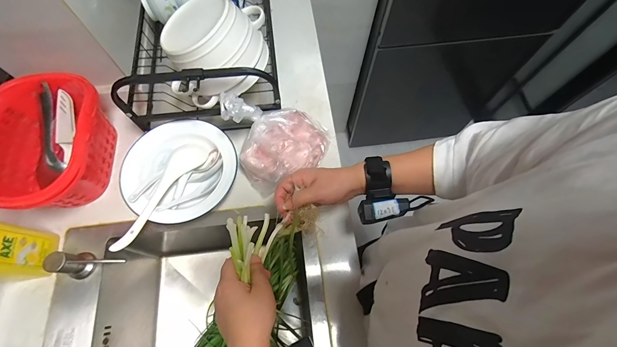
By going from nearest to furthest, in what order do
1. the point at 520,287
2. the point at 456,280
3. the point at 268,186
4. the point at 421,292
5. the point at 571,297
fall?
the point at 571,297 → the point at 520,287 → the point at 456,280 → the point at 421,292 → the point at 268,186

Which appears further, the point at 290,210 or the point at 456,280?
the point at 290,210

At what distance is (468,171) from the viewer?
0.35 metres

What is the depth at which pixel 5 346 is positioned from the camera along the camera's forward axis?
42.4 centimetres

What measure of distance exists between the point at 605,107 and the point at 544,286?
146 mm

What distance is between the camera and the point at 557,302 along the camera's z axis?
16.0 cm

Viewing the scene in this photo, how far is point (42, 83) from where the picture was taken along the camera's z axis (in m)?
0.47

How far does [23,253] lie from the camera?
41.4cm

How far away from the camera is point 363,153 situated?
139.8 centimetres

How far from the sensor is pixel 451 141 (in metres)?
0.37

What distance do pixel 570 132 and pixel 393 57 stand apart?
1.04 m

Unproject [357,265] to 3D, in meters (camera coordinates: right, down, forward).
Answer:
(0.084, 0.158, 0.481)

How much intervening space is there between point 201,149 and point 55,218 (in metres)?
0.28

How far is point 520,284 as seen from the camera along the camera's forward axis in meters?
0.18

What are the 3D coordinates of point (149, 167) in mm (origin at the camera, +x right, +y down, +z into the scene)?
(-297, -11, 523)

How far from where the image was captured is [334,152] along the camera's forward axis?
56.7 centimetres

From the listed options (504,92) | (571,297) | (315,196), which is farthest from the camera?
(504,92)

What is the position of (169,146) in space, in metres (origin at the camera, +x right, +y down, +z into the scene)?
(-0.263, -0.052, 0.531)

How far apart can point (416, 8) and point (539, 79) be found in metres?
0.63

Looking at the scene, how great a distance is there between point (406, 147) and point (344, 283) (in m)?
1.13

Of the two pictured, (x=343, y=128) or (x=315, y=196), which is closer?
(x=315, y=196)

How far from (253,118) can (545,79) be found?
4.525ft

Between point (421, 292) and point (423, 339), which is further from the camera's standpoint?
point (421, 292)
